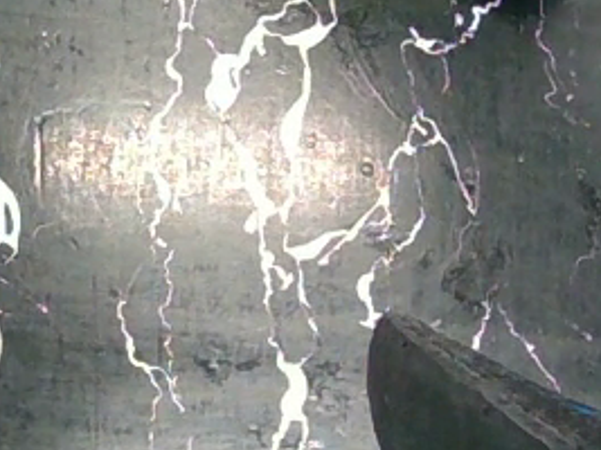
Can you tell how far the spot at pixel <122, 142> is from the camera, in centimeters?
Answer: Around 32.8 cm
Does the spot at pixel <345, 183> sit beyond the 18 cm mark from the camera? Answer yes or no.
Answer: Yes
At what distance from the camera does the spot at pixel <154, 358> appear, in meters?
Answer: Around 0.324 m
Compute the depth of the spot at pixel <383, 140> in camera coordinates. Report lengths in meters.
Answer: Around 0.354 m
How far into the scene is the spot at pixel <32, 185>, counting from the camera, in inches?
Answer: Around 12.5 in
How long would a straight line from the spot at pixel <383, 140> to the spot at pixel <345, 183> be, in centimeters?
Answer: Around 2.1 cm
